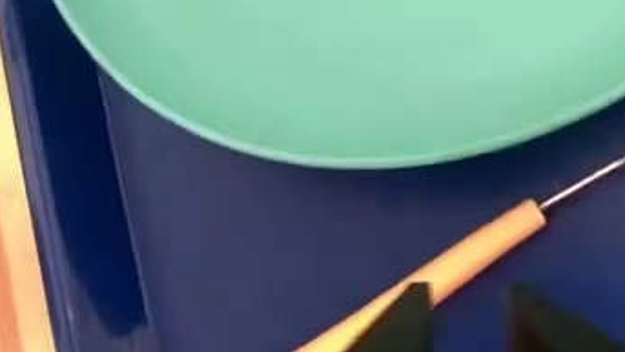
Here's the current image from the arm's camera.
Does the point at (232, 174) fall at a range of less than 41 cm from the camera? yes
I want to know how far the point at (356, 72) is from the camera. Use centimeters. 18.4
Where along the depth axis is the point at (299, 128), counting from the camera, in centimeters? 17.3
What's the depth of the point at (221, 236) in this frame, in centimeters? 20.5
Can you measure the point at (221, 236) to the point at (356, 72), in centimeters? 7.2
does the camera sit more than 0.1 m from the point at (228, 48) yes
